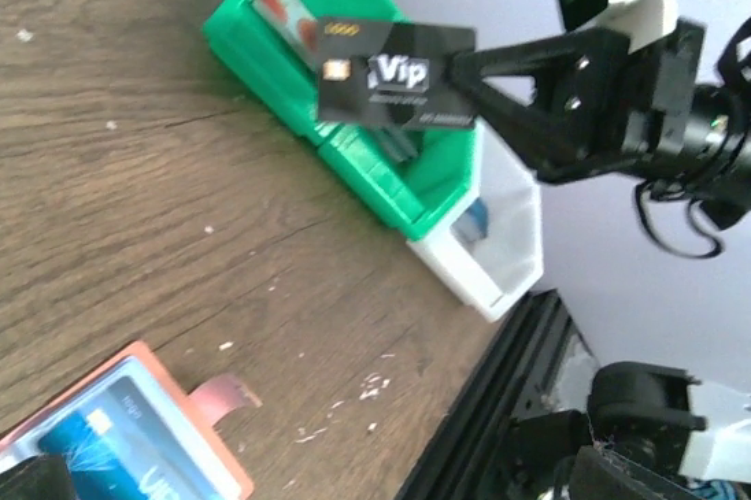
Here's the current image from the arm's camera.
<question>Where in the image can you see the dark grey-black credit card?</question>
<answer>(396, 73)</answer>
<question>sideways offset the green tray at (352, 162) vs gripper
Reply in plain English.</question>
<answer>With respect to the gripper tips, the lateral displacement of the green tray at (352, 162) is 3 cm to the right.</answer>
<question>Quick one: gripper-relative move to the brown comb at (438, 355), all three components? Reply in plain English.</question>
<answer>I don't see any brown comb in this image.</answer>
